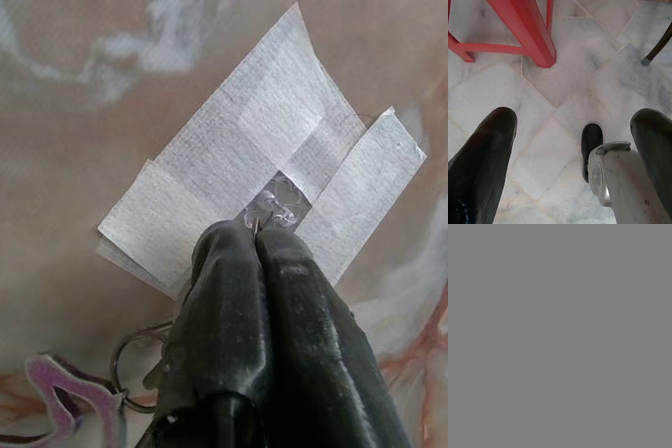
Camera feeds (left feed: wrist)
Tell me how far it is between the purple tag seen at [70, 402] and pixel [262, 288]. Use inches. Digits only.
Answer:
3.4
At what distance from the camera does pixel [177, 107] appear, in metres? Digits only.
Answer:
0.102
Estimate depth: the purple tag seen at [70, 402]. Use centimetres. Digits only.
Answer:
11.6
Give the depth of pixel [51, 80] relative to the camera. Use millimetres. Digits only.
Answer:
87
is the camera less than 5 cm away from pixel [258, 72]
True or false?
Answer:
false
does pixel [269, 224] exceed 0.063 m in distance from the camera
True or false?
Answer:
true
